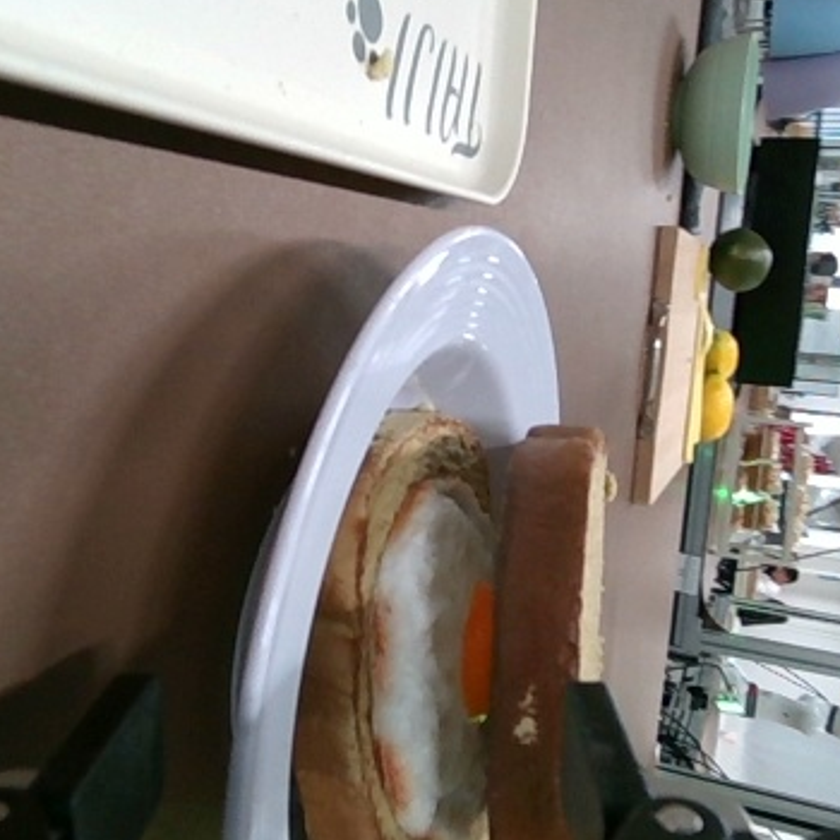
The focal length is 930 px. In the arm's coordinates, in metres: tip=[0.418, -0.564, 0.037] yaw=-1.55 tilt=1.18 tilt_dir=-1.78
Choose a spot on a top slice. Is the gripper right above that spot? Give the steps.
Top slice: pixel (550, 630)
Going straight down, the gripper lands at: (289, 732)
Error right in the picture ~ 0.044 m
Error up in the picture ~ 0.004 m
Picture right, in the arm's axes = (cos(yaw), sin(yaw)) = (cos(-1.55), sin(-1.55)) = (0.021, -1.000)
Picture up, in the arm's axes = (-sin(yaw), cos(yaw)) = (1.000, 0.021)
Move = error right * picture right + error up * picture up = 0.044 * (0.021, -1.000) + 0.004 * (1.000, 0.021) = (0.005, -0.044) m
Goal = tip + move = (0.418, -0.564) + (0.005, -0.044) = (0.423, -0.608) m
Length of the move = sqrt(0.005**2 + (-0.044)**2) = 0.044 m
Lined up (within 0.02 m)? 0.044 >= 0.02, so no
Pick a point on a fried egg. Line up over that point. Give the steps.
Fried egg: pixel (428, 630)
Going straight down, the gripper lands at: (289, 732)
Error right in the picture ~ 0.052 m
Error up in the picture ~ -0.007 m, after correcting for the viewing angle (in raw pixels, the point is above the landing spot)
Picture right, in the arm's axes = (cos(yaw), sin(yaw)) = (cos(-1.55), sin(-1.55)) = (0.021, -1.000)
Picture up, in the arm's axes = (-sin(yaw), cos(yaw)) = (1.000, 0.021)
Move = error right * picture right + error up * picture up = 0.052 * (0.021, -1.000) + (-0.007) * (1.000, 0.021) = (-0.006, -0.052) m
Goal = tip + move = (0.418, -0.564) + (-0.006, -0.052) = (0.412, -0.616) m
Length of the move = sqrt((-0.006)**2 + (-0.052)**2) = 0.052 m
Lined up already (within 0.02 m)? 0.052 >= 0.02, so no
